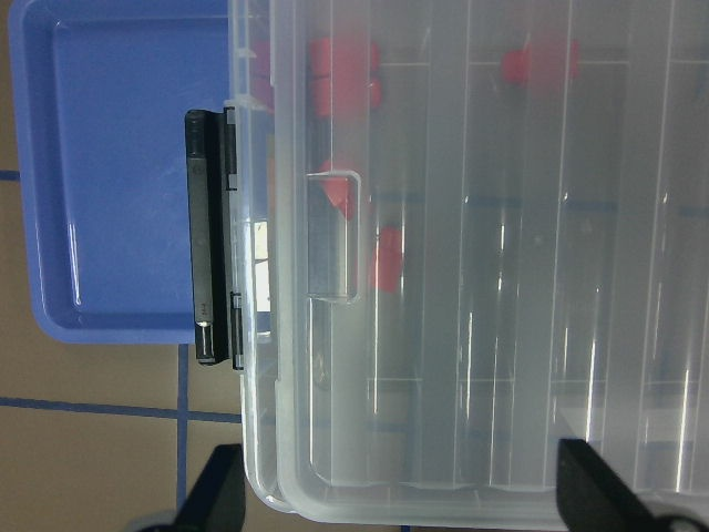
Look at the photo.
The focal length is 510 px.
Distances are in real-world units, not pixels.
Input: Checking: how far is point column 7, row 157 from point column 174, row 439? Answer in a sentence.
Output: My estimate is 32.8 centimetres.
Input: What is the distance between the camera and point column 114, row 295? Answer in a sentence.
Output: It's 51.8 centimetres away.
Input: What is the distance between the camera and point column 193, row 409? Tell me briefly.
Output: About 53.3 centimetres.
